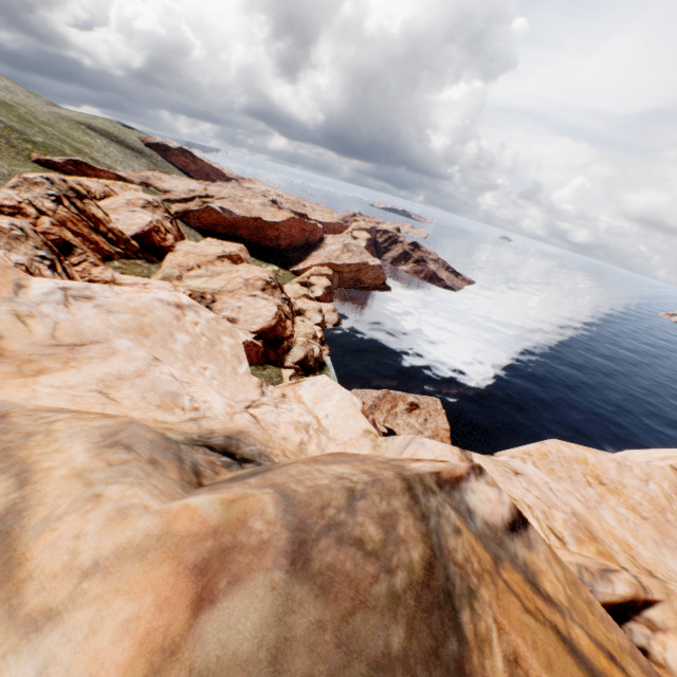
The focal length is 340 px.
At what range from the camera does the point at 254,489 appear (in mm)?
4242

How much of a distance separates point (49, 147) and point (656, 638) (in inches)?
3652

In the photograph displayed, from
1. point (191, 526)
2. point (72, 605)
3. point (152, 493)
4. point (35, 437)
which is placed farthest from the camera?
point (35, 437)

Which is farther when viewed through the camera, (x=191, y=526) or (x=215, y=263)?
(x=215, y=263)

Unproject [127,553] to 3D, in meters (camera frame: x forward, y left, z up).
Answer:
(3.22, 2.01, -2.05)

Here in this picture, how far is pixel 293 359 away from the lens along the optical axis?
44.9 m

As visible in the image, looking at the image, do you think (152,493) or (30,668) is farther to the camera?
(152,493)

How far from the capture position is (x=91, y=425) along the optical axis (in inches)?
212

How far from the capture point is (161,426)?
326 inches

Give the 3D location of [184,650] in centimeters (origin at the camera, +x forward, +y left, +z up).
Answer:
(265, 121, -244)

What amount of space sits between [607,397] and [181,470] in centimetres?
8454

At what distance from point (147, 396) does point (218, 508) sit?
279 inches

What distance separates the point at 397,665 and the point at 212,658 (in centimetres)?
148

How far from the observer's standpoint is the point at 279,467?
17.9ft

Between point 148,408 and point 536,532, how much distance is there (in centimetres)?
917

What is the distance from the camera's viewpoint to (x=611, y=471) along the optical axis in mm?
13453

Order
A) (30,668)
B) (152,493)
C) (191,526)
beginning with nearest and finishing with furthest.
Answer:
(30,668) → (191,526) → (152,493)

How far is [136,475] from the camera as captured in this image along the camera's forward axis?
429 cm

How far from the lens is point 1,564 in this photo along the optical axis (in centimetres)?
303

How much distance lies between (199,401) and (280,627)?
8.66 m

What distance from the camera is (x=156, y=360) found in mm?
11242

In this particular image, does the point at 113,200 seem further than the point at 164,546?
Yes

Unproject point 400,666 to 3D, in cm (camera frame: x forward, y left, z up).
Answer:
(278, -51, -269)
